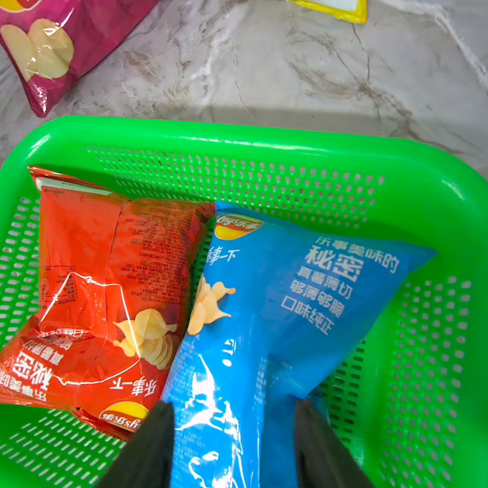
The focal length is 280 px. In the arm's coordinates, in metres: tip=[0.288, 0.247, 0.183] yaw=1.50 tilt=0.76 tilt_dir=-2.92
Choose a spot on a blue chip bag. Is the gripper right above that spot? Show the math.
Blue chip bag: pixel (296, 299)
Going straight down, the gripper lands at: (269, 380)
Error right in the picture ≈ 0.016 m
Error up in the picture ≈ 0.042 m
Picture right, in the arm's axes = (cos(yaw), sin(yaw)) = (cos(1.50), sin(1.50)) = (0.071, 0.997)
Picture up, in the arm's axes = (-sin(yaw), cos(yaw)) = (-0.997, 0.071)
Move = error right × picture right + error up × picture up = 0.016 × (0.071, 0.997) + 0.042 × (-0.997, 0.071) = (-0.041, 0.019) m
Goal = tip + move = (0.288, 0.247) + (-0.041, 0.019) = (0.247, 0.266) m
Length of the move = √((-0.041)² + 0.019²) = 0.045 m
Lined up (within 0.02 m)? 0.045 ≥ 0.02, so no
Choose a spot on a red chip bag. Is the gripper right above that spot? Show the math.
Red chip bag: pixel (107, 281)
Going straight down, the gripper lands at: (269, 380)
Error right in the picture ≈ -0.122 m
Error up in the picture ≈ 0.057 m
Picture right, in the arm's axes = (cos(yaw), sin(yaw)) = (cos(1.50), sin(1.50)) = (0.071, 0.997)
Picture up, in the arm's axes = (-sin(yaw), cos(yaw)) = (-0.997, 0.071)
Move = error right × picture right + error up × picture up = -0.122 × (0.071, 0.997) + 0.057 × (-0.997, 0.071) = (-0.065, -0.118) m
Goal = tip + move = (0.288, 0.247) + (-0.065, -0.118) = (0.223, 0.129) m
Length of the move = √((-0.065)² + (-0.118)²) = 0.135 m
Lined up (within 0.02 m)? 0.135 ≥ 0.02, so no
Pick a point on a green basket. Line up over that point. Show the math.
Green basket: pixel (273, 136)
Going straight down, the gripper lands at: (269, 380)
Error right in the picture ≈ 0.007 m
Error up in the picture ≈ 0.144 m
Picture right, in the arm's axes = (cos(yaw), sin(yaw)) = (cos(1.50), sin(1.50)) = (0.071, 0.997)
Picture up, in the arm's axes = (-sin(yaw), cos(yaw)) = (-0.997, 0.071)
Move = error right × picture right + error up × picture up = 0.007 × (0.071, 0.997) + 0.144 × (-0.997, 0.071) = (-0.143, 0.017) m
Goal = tip + move = (0.288, 0.247) + (-0.143, 0.017) = (0.145, 0.264) m
Length of the move = √((-0.143)² + 0.017²) = 0.144 m
Lined up before moving (within 0.02 m)? 0.144 ≥ 0.02, so no
